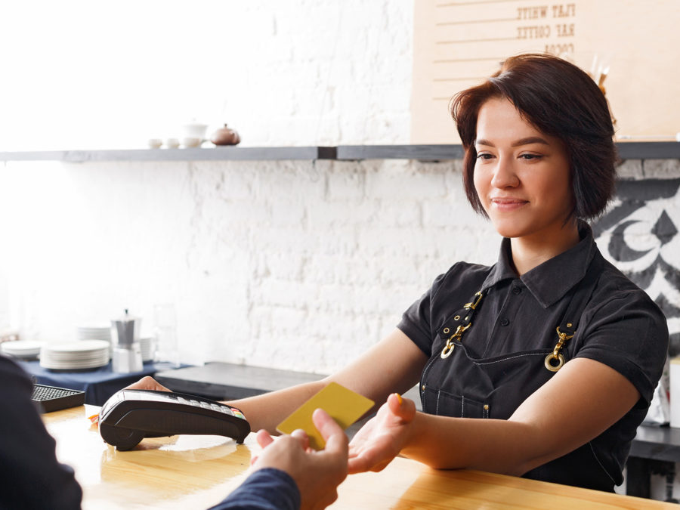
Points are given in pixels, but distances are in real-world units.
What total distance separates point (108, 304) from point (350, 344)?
4.44ft

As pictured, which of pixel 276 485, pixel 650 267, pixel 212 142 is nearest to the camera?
pixel 276 485

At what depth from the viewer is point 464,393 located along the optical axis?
1.72 meters

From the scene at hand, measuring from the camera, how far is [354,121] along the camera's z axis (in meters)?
3.40

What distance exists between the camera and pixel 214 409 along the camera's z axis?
1.45m

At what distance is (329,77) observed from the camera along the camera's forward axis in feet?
11.3

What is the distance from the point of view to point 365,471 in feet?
3.95

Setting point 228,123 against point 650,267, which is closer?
point 650,267

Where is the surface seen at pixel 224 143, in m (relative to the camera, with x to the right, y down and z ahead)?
(-0.48, -0.46, 3.45)

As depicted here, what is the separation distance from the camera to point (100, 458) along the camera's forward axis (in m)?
1.37

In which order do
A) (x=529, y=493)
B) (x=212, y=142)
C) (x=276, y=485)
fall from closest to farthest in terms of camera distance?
(x=276, y=485) < (x=529, y=493) < (x=212, y=142)

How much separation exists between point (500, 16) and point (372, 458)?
2.25m

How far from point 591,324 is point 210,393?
1.98 meters

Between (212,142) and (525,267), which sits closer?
(525,267)

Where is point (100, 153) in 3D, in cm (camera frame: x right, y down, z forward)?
(-107, -45, 372)

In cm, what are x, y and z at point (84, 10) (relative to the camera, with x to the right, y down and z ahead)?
(-125, -120, 405)

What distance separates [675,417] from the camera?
269 cm

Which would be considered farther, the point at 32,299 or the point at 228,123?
the point at 32,299

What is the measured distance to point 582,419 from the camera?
1489 mm

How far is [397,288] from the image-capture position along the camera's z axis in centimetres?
335

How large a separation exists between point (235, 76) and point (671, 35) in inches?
70.9

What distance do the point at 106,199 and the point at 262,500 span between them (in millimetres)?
3430

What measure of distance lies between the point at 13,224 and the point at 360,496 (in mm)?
3654
